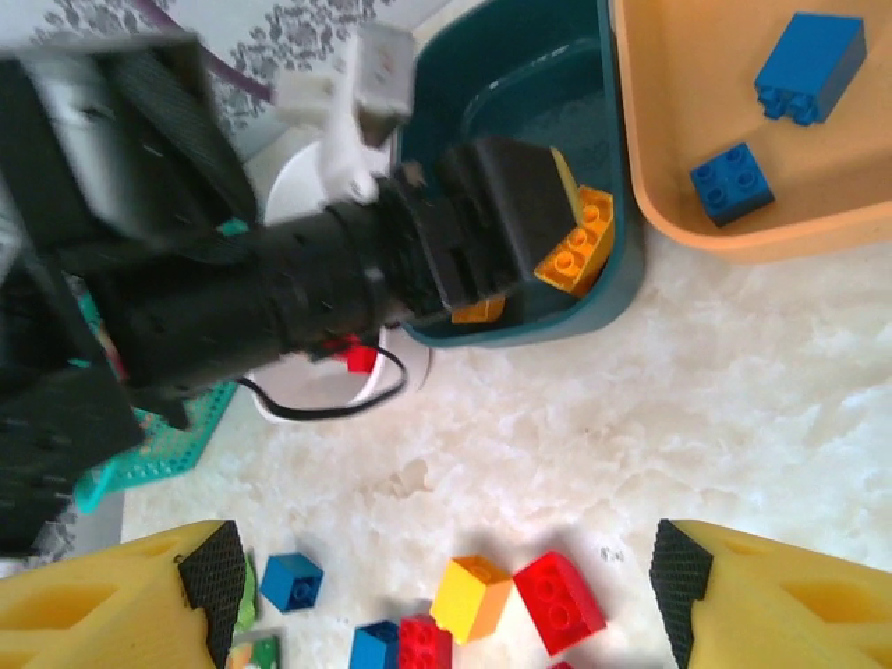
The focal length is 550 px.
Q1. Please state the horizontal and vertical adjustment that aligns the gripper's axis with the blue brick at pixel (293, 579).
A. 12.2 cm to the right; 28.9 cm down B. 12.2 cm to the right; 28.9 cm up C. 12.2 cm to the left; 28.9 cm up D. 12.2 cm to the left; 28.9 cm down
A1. D. 12.2 cm to the left; 28.9 cm down

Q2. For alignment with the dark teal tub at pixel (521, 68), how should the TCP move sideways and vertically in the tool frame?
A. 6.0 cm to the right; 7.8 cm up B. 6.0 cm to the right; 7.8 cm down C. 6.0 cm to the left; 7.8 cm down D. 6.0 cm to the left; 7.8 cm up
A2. A. 6.0 cm to the right; 7.8 cm up

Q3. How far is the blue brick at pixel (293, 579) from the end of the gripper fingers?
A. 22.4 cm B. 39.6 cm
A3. B. 39.6 cm

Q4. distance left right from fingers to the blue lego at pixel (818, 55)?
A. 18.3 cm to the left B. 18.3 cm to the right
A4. B. 18.3 cm to the right

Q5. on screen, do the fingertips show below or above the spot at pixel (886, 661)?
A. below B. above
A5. B. above

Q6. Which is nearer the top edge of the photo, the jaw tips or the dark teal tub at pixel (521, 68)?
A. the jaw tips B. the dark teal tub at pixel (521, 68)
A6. B. the dark teal tub at pixel (521, 68)

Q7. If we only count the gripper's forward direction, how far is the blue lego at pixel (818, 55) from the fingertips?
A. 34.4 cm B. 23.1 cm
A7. B. 23.1 cm

